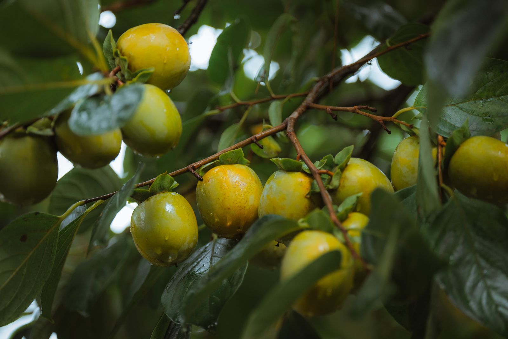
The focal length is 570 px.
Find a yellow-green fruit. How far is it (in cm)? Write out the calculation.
Location: (328, 283)
Edge pixels: (307, 230), (329, 312)
Size in the image = sqrt((329 - 307)**2 + (312 - 230)**2) = 85 px
Real size ~ 5.1 cm
Distance = focal length * real size / size in the image = 570 * 5.1 / 85 = 34.2 cm
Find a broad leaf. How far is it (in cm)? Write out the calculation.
Location: (193, 278)
Edge pixels: (177, 321), (231, 240)
Size in the image = sqrt((231 - 177)**2 + (321 - 240)**2) = 97 px
Real size ~ 7.6 cm
Distance = focal length * real size / size in the image = 570 * 7.6 / 97 = 44.7 cm
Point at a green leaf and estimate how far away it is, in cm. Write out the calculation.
Location: (237, 258)
Edge pixels: (181, 310), (283, 217)
Size in the image = sqrt((283 - 181)**2 + (310 - 217)**2) = 138 px
Real size ~ 8.7 cm
Distance = focal length * real size / size in the image = 570 * 8.7 / 138 = 35.9 cm
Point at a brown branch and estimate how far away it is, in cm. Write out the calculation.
Location: (361, 113)
Edge pixels: (310, 103), (412, 125)
Size in the image = sqrt((412 - 310)**2 + (125 - 103)**2) = 104 px
Real size ~ 8.6 cm
Distance = focal length * real size / size in the image = 570 * 8.6 / 104 = 47.1 cm
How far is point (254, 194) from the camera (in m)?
0.444
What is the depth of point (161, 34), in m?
0.416
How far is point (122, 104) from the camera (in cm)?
35.3
